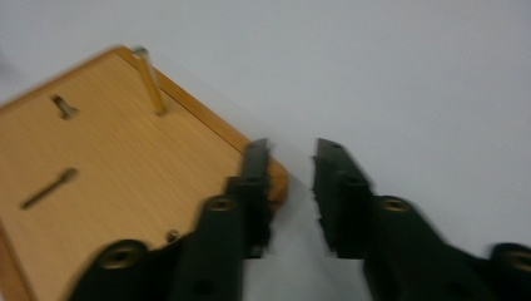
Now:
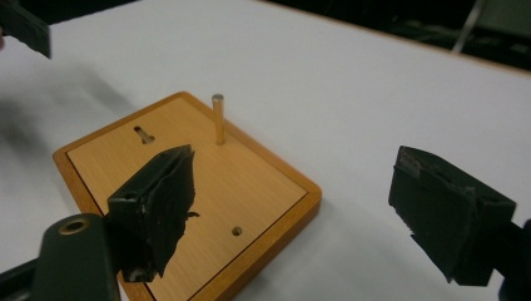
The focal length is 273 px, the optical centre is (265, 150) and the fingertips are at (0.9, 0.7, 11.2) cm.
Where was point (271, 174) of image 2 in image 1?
[222, 154]
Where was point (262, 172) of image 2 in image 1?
[211, 151]
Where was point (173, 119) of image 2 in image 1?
[104, 85]
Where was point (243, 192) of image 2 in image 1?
[184, 180]
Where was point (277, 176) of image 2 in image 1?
[230, 155]
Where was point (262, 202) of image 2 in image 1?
[207, 193]
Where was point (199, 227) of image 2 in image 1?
[124, 232]
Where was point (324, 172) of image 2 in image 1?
[295, 141]
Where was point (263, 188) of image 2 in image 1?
[211, 174]
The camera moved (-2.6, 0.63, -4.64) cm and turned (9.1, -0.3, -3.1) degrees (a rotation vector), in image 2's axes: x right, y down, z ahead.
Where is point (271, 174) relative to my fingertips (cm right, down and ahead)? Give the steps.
In image 1: (222, 154)
Lens distortion: small
With the camera's turn undone = (222, 154) rotated by (-9.1, 0.3, 3.1) degrees = (222, 195)
Shift in x = 222 - 271 = -49 px
Pixels from centre = 222 - 265 = -43 px
Depth = (focal length * move right - pixels from centre * move ahead) / shift = (273 * (-2.6) - (-43) * (-4.64)) / (-49) = (-709.8 - 199.52) / (-49) = -909.32 / (-49) = 18.6 cm
Right of the camera = (x - centre x) * depth / focal length = (271 - 265) * 18.6 / 273 = 0.4 cm
Down from the camera = (y - centre y) * depth / focal length = (174 - 150) * 18.6 / 273 = 1.6 cm
Offset = (right, down, depth) - fingertips = (0.4, 1.6, 18.6) - (0.9, 0.7, 11.2) = (-0.5, 0.9, 7.4) cm
Between the fingers? no
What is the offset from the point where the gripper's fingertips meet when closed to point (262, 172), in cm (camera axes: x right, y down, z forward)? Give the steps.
In image 1: (211, 151)
Lens distortion: small
With the camera's turn undone = (211, 151) rotated by (-9.1, 0.3, 3.1) degrees = (211, 192)
Shift in x = 211 - 262 = -51 px
Pixels from centre = 211 - 265 = -54 px
Depth = (focal length * move right - pixels from centre * move ahead) / shift = (273 * (-2.6) - (-54) * (-4.64)) / (-51) = (-709.8 - 250.56) / (-51) = -960.36 / (-51) = 18.8 cm
Right of the camera = (x - centre x) * depth / focal length = (262 - 265) * 18.8 / 273 = -0.2 cm
Down from the camera = (y - centre y) * depth / focal length = (172 - 150) * 18.8 / 273 = 1.5 cm
Offset = (right, down, depth) - fingertips = (-0.2, 1.5, 18.8) - (0.9, 0.7, 11.2) = (-1.1, 0.8, 7.6) cm
Between the fingers? no
